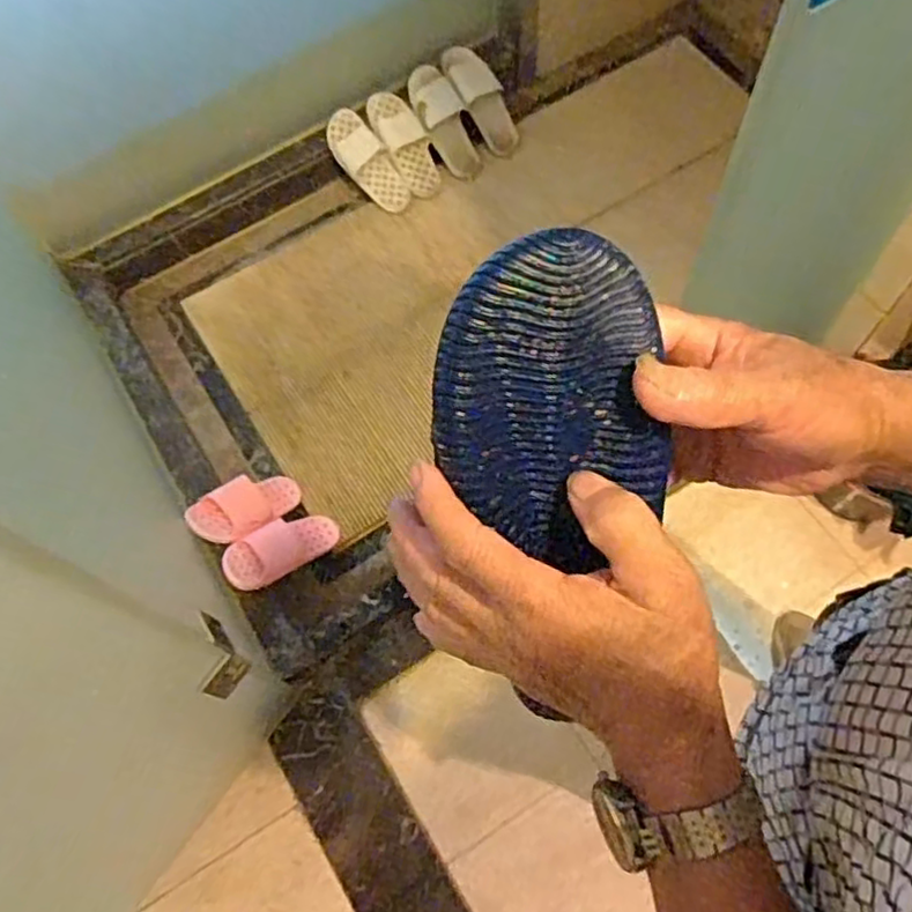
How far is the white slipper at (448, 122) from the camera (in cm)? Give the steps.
Edge pixels: (417, 67), (473, 178)
Actual span across the line of sight ≈ 28.8 cm
Span in pixels = √((473 − 417)² + (178 − 67)²) = 124 px
Focal length ≈ 760 px
Distance from the camera = focal length × actual span / span in pixels = 760 × 28.8 / 124 = 176.5 cm
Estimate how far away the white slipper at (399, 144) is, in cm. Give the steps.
Edge pixels: (376, 93), (435, 193)
Actual span across the line of sight ≈ 26.6 cm
Span in pixels = √((435 − 376)² + (193 − 93)²) = 116 px
Distance from the camera = focal length × actual span / span in pixels = 760 × 26.6 / 116 = 174.3 cm
